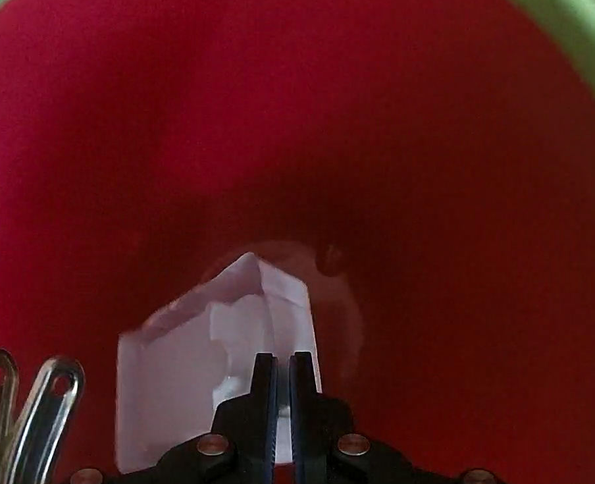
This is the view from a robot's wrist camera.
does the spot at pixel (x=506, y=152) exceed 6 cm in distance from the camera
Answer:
yes
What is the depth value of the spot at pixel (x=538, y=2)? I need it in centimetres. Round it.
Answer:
roughly 7 cm
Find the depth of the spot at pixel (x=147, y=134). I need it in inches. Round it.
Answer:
roughly 6 in
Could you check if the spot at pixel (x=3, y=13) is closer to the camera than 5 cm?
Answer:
no
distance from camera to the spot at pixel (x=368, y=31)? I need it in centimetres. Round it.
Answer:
roughly 11 cm
